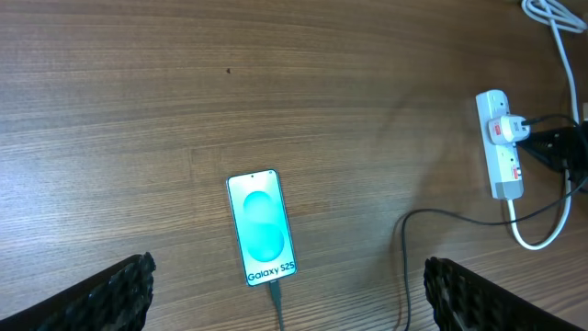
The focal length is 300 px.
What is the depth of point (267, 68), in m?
0.44
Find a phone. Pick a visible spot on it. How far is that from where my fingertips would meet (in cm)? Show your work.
Where the fingertips would meet: at (291, 271), depth ~ 9.5 cm
Phone: at (255, 199), depth ~ 40.0 cm
Ahead = object depth - fingertip depth = 40.0 - 9.5 = 30.5 cm
Right of the fingertips ~ -5.1 cm
Down from the fingertips ~ 1.0 cm
Straight-line distance = sqrt(ahead**2 + right**2 + down**2) = sqrt(30.5**2 + (-5.1)**2 + 1.0**2) = 30.9 cm
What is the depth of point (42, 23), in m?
0.35
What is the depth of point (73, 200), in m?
0.34
